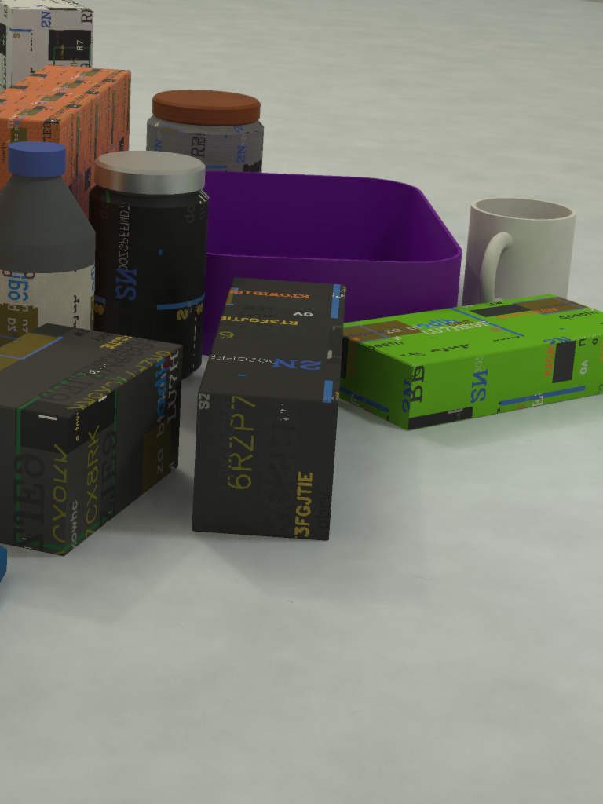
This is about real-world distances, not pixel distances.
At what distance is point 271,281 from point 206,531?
22.0 centimetres

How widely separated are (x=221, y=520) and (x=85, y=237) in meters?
0.189

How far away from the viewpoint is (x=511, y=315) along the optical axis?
1092mm

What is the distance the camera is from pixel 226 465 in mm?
826

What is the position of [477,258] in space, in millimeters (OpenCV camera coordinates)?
(117, -95, 1190)

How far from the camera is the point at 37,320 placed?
93.1 centimetres

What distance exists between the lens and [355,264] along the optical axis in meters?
1.091

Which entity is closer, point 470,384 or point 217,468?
point 217,468

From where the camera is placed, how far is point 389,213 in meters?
1.341

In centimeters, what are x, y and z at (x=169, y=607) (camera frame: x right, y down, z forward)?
(-5.6, 8.7, 75.8)

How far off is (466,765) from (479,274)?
589mm

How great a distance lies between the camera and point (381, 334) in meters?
1.034

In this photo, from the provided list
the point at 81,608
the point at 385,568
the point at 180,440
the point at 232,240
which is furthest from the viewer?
the point at 232,240

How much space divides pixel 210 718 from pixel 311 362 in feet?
0.810

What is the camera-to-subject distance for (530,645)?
743 mm

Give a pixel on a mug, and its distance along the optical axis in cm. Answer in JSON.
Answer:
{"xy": [517, 250], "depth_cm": 117.2}

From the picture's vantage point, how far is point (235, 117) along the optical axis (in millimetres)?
1339

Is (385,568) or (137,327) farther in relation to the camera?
(137,327)
